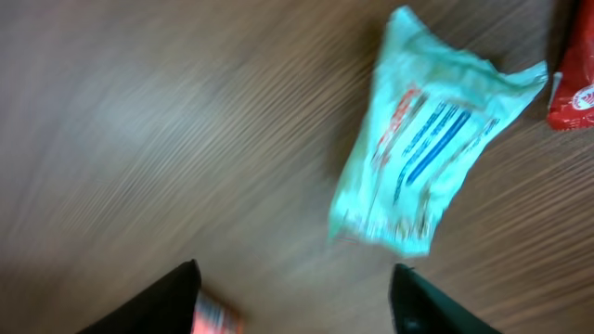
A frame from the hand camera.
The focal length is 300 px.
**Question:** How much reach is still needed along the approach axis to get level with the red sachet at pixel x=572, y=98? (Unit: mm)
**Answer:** 78 mm

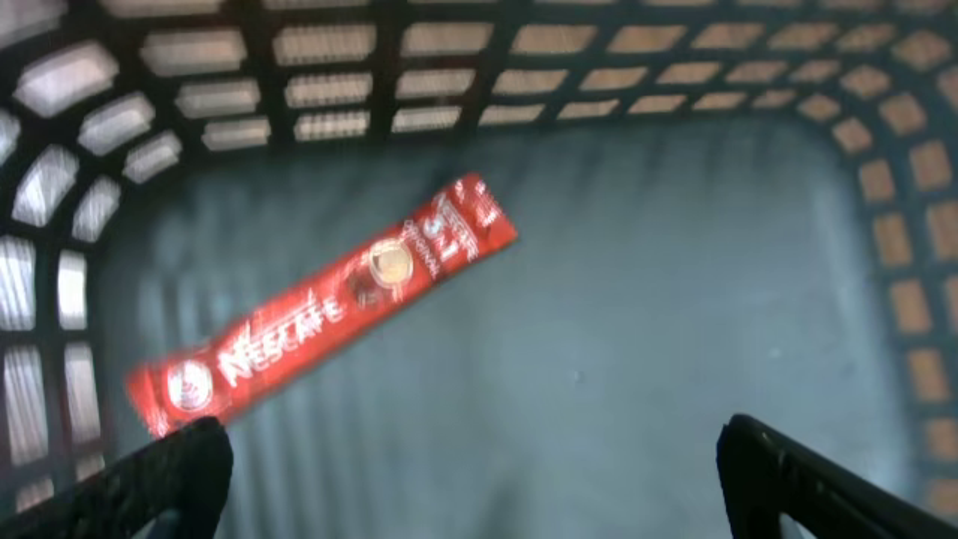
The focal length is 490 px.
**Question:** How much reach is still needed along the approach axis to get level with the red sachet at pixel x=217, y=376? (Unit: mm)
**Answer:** 68 mm

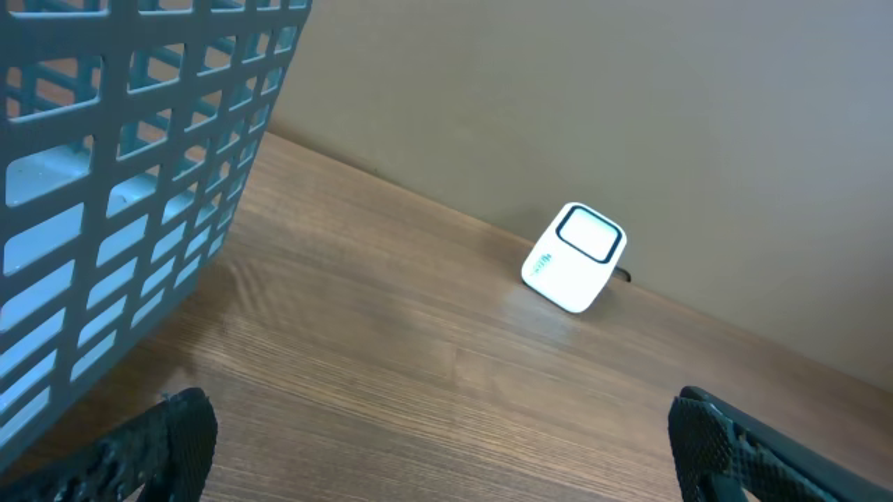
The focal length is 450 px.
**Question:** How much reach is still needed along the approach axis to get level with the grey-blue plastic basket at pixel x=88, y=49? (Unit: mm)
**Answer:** 47 mm

